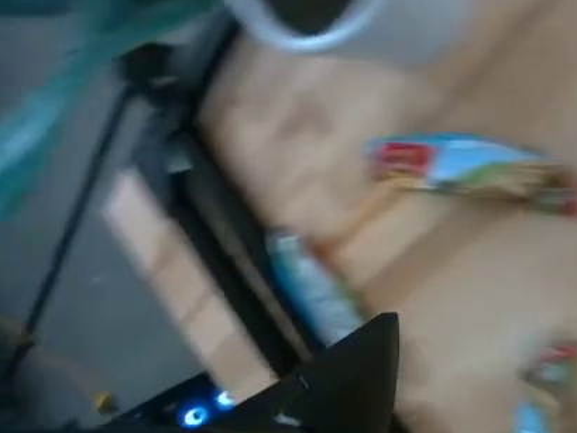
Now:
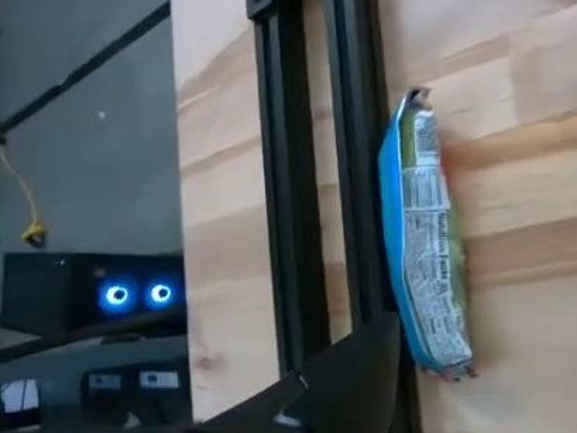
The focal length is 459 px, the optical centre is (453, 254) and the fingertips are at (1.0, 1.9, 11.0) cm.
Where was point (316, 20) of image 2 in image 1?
[204, 200]
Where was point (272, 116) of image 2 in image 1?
[214, 270]
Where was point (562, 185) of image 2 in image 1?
[379, 242]
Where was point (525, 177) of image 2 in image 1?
[360, 245]
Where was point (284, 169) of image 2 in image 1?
[238, 299]
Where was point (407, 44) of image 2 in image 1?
[259, 195]
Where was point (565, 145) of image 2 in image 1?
[368, 220]
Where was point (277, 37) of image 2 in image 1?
[189, 221]
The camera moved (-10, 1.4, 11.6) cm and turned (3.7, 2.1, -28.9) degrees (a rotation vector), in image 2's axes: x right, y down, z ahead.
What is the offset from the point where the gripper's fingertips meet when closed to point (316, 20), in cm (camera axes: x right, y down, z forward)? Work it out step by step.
In image 1: (204, 200)
Lens distortion: small
With the camera's turn undone = (204, 200) rotated by (-3.7, -2.1, 28.9) degrees = (237, 110)
Shift in y = 110 - 20 = 90 px
Pixels from centre = 110 - 254 = -144 px
Depth = (focal length * move down - pixels from centre * move ahead) / shift = (459 * 1.4 - (-144) * 11.6) / 90 = (642.6 - (-1670.4)) / 90 = 2313 / 90 = 25.7 cm
Right of the camera ≈ -7.8 cm
Down from the camera ≈ -13.2 cm
Offset = (right, down, depth) - fingertips = (-7.8, -13.2, 25.7) - (1.0, 1.9, 11.0) = (-8.8, -15.1, 14.7) cm
Between the fingers? no
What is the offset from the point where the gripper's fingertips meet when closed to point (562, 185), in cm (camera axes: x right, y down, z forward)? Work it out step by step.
In image 1: (379, 242)
Lens distortion: small
With the camera's turn undone = (379, 242) rotated by (-3.7, -2.1, 28.9) degrees = (370, 232)
Shift in x = 370 - 562 = -192 px
Pixels from centre = 370 - 453 = -83 px
Depth = (focal length * move right - pixels from centre * move ahead) / shift = (459 * (-10) - (-83) * 11.6) / (-192) = (-4590 - (-962.8)) / (-192) = -3627.2 / (-192) = 18.9 cm
Right of the camera = (x - centre x) * depth / focal length = (562 - 453) * 18.9 / 459 = 4.5 cm
Down from the camera = (y - centre y) * depth / focal length = (185 - 254) * 18.9 / 459 = -2.8 cm
Offset = (right, down, depth) - fingertips = (4.5, -2.8, 18.9) - (1.0, 1.9, 11.0) = (3.5, -4.7, 7.9) cm
Between the fingers? no
